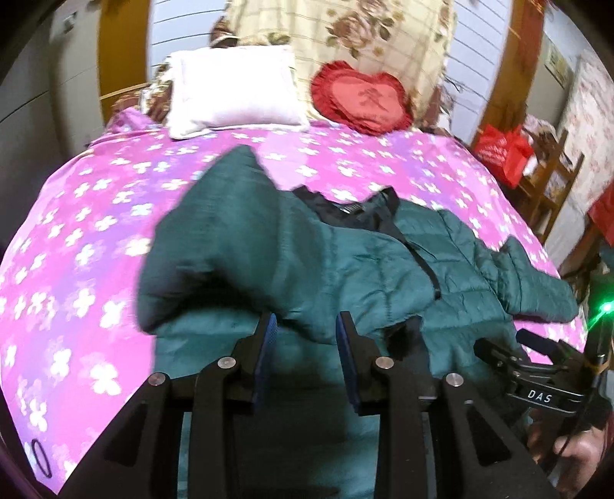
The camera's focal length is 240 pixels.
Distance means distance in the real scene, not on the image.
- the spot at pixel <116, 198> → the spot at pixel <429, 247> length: 21.5 inches
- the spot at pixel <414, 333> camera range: 8.3 inches
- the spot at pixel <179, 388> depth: 2.6 inches
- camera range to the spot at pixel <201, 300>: 7.3 inches
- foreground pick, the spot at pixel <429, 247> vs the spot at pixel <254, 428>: The spot at pixel <254, 428>
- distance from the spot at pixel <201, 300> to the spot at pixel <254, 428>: 4.5 inches
